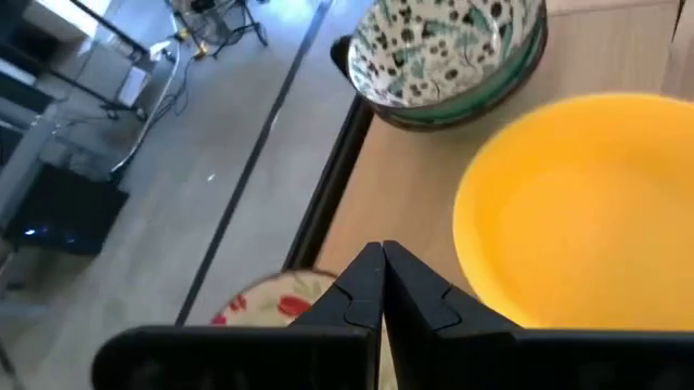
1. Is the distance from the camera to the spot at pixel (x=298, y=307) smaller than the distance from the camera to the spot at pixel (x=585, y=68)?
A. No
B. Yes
B.
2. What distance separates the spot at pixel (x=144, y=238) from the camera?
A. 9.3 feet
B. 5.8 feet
B.
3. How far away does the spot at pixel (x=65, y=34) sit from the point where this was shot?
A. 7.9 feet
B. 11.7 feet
A.
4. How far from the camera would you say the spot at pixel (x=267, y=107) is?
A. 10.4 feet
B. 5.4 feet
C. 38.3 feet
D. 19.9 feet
B.
